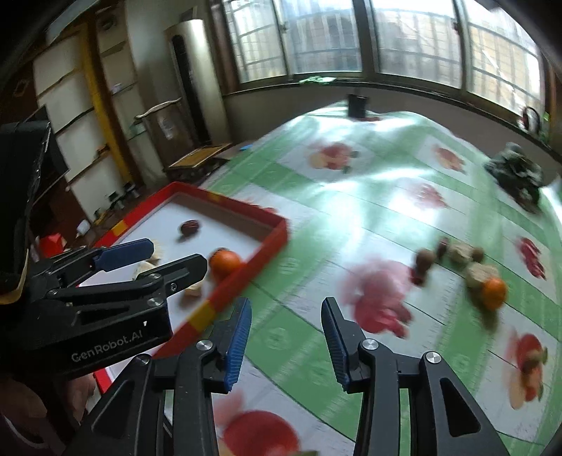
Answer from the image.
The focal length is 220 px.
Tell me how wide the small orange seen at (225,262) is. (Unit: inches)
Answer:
About 1.2 inches across.
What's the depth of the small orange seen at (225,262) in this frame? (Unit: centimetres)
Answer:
About 19.6 centimetres from the camera.
